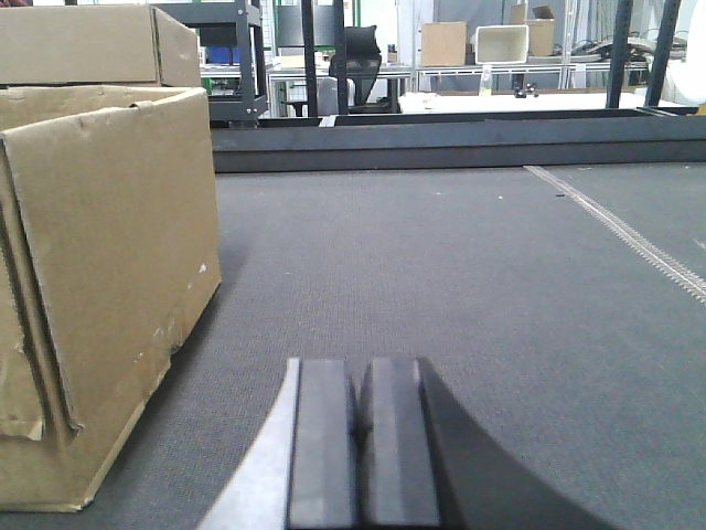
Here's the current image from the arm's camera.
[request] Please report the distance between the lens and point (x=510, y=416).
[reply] 33.9 centimeters
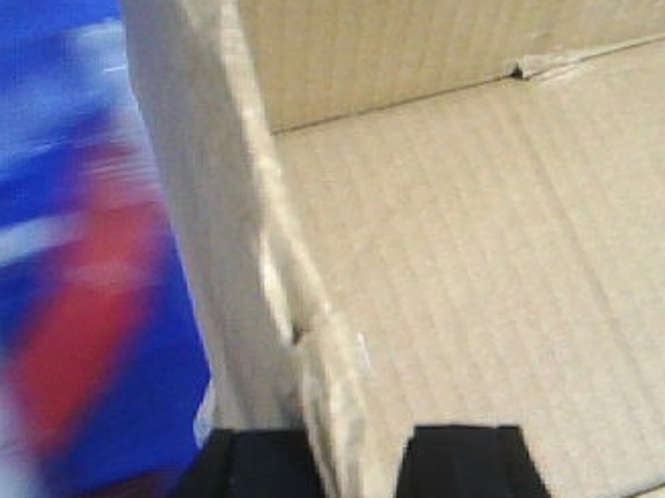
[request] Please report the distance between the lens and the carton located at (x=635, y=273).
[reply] 32.6 centimeters
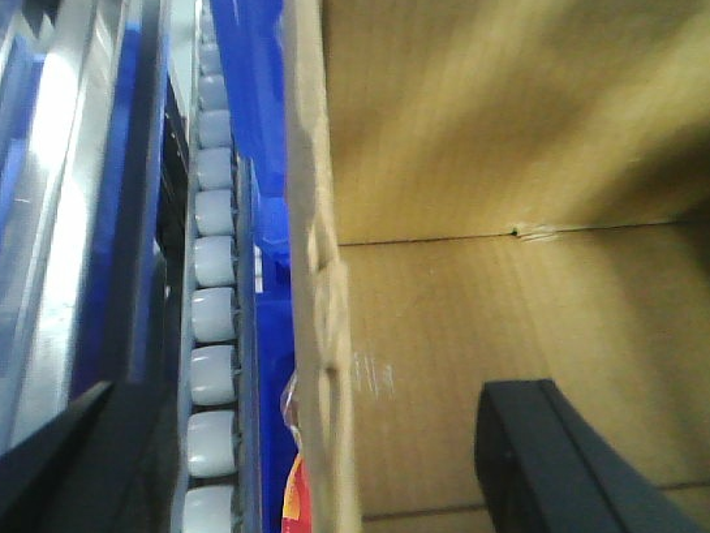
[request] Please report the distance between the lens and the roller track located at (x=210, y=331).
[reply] 34.5 centimeters
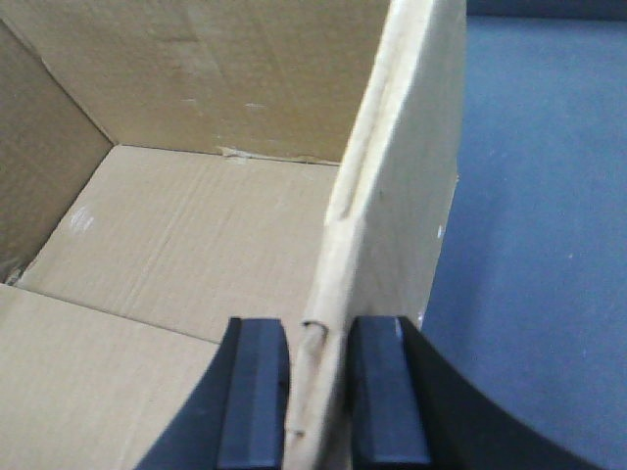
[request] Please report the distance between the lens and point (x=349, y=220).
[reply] 10.5 centimeters
